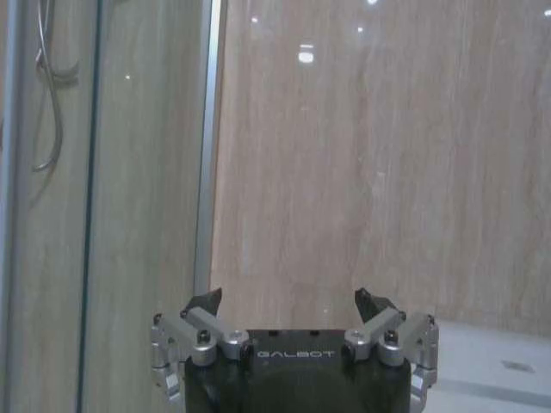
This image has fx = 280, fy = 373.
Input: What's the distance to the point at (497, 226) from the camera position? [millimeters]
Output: 656 mm
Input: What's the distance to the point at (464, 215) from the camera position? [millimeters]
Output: 665 mm
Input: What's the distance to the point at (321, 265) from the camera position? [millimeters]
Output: 701 mm
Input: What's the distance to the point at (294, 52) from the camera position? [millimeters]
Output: 720 mm
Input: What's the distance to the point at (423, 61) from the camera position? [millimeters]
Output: 684 mm
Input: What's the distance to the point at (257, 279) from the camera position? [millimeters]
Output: 719 mm
